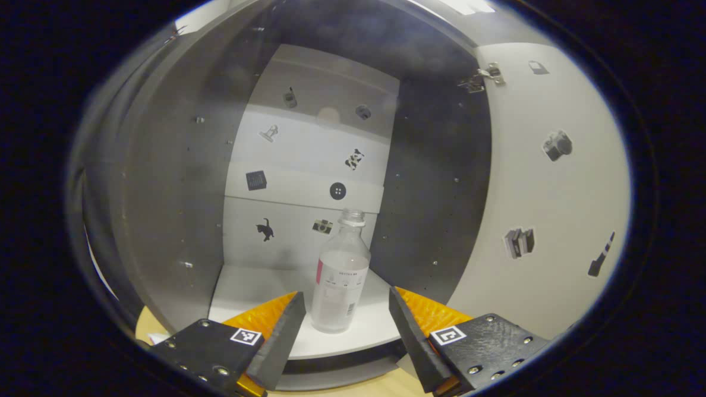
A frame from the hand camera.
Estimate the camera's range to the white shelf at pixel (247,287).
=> 292 mm
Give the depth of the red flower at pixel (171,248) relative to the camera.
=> not found
